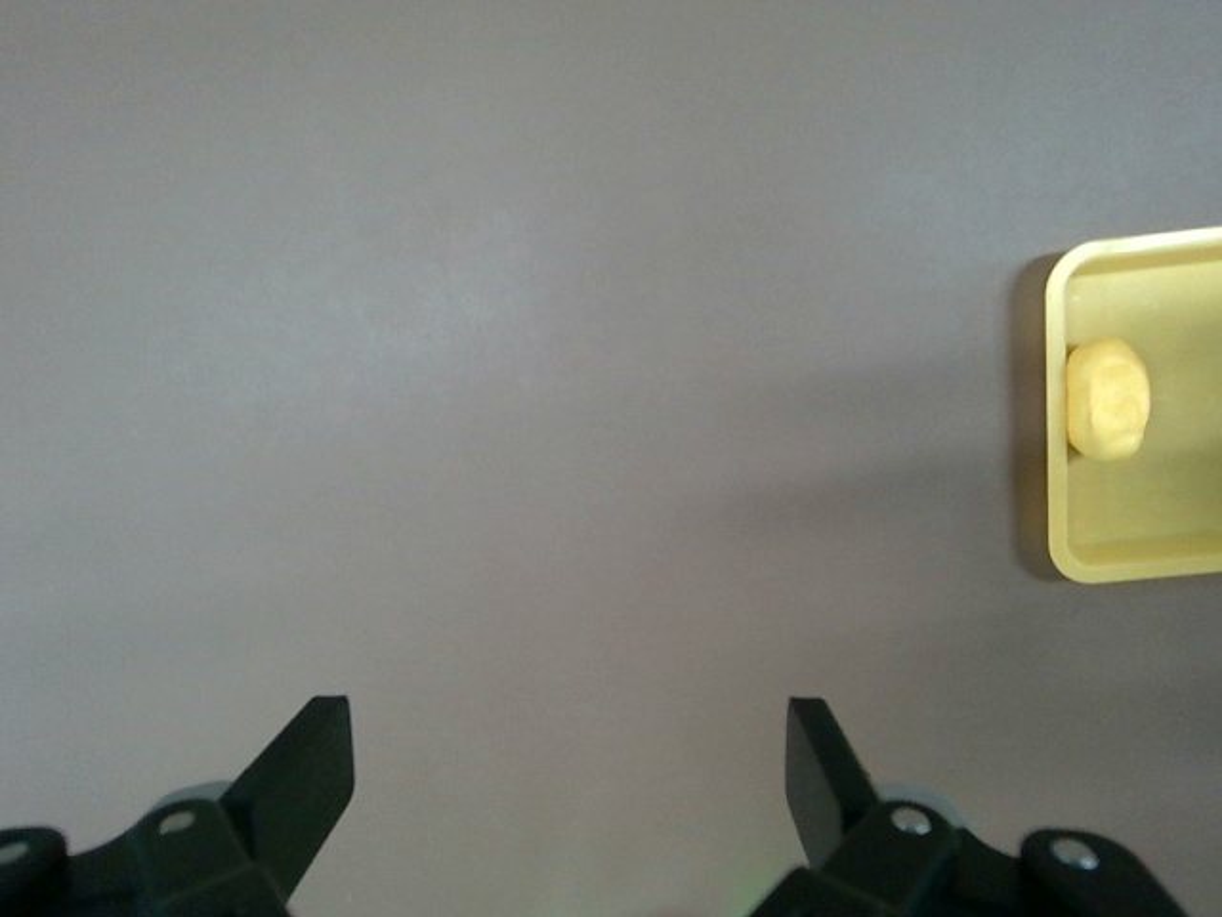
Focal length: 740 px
The longest measurement of the potato is around 91 mm.
Measured in 3D, the distance from the tray at (1135,556) to the potato at (1108,396) is 145 mm.
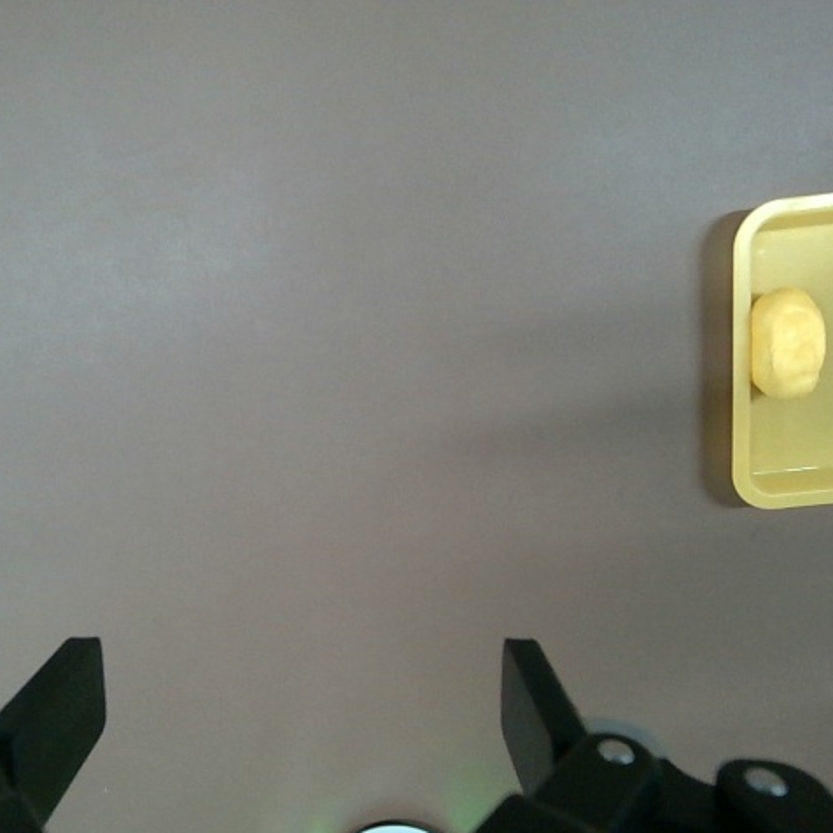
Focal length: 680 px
Measured in 3D, the distance from the potato at (786,342) to the tray at (814,482) is 145 mm.
